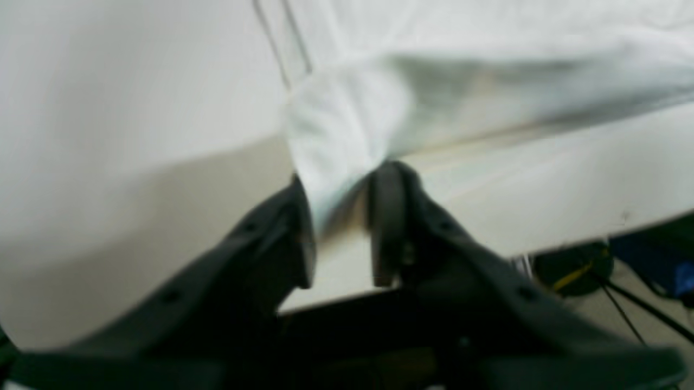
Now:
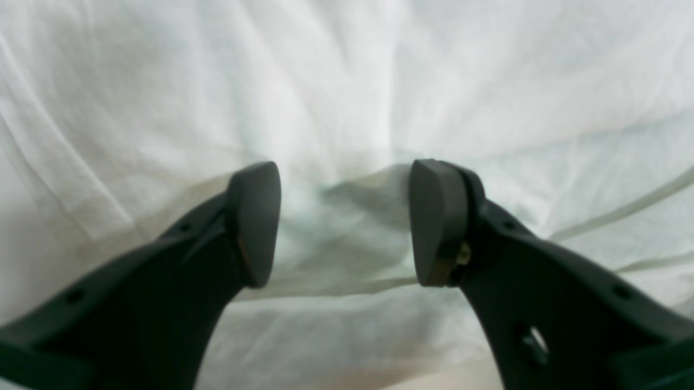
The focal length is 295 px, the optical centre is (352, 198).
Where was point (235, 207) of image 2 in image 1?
on the gripper
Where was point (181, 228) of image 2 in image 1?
on the gripper
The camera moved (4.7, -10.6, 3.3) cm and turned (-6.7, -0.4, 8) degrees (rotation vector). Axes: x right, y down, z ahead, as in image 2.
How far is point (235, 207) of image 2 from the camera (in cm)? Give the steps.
Match in image 1: it moves with the camera, so can't triangulate
Depth by eye ≈ 8.4 cm
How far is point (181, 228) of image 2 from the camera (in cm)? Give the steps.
Match in image 1: it moves with the camera, so can't triangulate
Depth by eye ≈ 7.8 cm
